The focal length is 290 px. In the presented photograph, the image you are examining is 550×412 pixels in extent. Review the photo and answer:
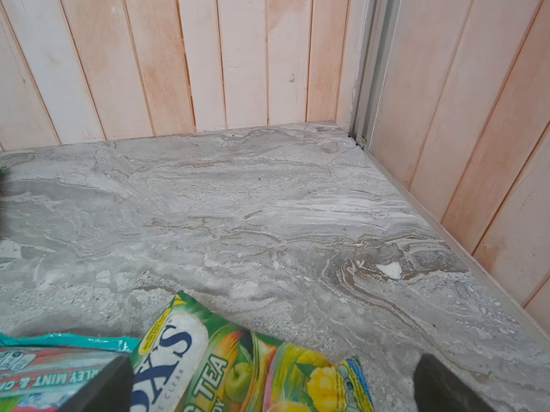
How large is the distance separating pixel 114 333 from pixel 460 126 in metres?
0.396

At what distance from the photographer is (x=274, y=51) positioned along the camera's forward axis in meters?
0.438

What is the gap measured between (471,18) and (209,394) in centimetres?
40.0

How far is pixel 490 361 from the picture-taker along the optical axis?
20.1 centimetres

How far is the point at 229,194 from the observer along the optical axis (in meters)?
0.343

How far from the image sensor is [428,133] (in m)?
0.388

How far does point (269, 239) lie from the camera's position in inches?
11.32

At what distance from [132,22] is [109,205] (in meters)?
0.234

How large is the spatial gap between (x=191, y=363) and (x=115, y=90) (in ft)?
1.308

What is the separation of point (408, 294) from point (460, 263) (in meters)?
0.067

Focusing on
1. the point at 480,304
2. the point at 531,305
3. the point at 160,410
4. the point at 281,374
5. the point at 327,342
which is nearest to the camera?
the point at 160,410

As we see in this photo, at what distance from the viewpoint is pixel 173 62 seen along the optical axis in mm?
417

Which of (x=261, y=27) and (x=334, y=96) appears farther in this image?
(x=334, y=96)

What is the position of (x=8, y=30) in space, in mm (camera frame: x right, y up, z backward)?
(-334, 207, -358)

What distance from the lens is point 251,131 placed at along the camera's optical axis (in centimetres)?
47.6

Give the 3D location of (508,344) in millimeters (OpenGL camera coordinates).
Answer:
(168, -93, -210)

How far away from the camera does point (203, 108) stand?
459mm

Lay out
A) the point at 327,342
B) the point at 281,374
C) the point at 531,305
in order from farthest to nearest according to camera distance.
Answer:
the point at 531,305, the point at 327,342, the point at 281,374

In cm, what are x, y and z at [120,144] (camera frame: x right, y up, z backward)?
(-23.5, 8.8, -43.9)

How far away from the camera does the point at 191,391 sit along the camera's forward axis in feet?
0.491

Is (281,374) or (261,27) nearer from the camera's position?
(281,374)

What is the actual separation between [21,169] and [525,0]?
1.928 feet

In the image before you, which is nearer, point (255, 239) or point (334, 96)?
point (255, 239)
